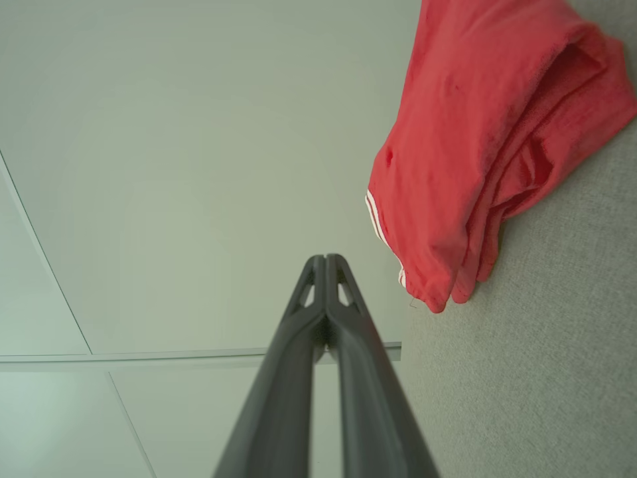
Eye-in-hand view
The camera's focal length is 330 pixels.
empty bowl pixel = Not in view
Euclidean the spot at (559, 439)–the garment @ (488, 146) = 15.7 cm
the spot at (300, 87) z-depth = 63.7 cm
